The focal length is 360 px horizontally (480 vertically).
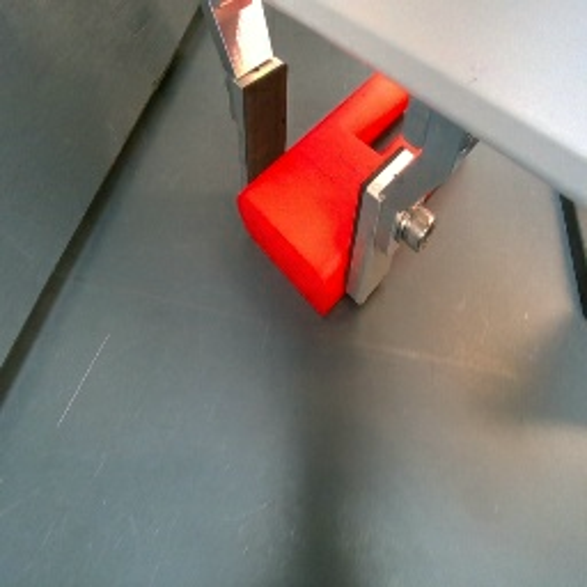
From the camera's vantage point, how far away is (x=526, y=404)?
123 millimetres

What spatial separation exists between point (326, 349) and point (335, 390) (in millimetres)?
13

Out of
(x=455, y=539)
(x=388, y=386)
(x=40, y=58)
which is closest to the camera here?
(x=455, y=539)

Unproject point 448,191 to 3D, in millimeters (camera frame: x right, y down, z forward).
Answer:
(75, -36, 165)

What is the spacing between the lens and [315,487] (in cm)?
11.5

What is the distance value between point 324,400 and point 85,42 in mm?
169

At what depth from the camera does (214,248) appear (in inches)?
6.20

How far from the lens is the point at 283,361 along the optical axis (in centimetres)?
13.4

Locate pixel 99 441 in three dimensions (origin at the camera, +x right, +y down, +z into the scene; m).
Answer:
(-0.066, 0.038, 0.125)

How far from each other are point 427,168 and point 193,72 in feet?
0.532

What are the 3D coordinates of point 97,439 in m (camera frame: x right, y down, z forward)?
(-0.067, 0.038, 0.125)

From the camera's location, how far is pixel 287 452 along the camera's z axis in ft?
0.395

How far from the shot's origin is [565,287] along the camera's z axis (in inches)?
5.55

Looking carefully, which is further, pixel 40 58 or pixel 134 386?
pixel 40 58

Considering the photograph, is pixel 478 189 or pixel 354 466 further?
pixel 478 189

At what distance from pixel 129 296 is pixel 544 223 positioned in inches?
7.06

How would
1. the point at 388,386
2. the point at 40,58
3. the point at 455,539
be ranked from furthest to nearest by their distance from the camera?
the point at 40,58 → the point at 388,386 → the point at 455,539

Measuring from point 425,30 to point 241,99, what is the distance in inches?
3.57

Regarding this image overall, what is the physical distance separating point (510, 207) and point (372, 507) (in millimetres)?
118

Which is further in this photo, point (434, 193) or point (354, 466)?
point (434, 193)

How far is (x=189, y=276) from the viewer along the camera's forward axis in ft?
0.499

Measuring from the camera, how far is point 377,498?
113 millimetres

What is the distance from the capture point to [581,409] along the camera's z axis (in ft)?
0.398
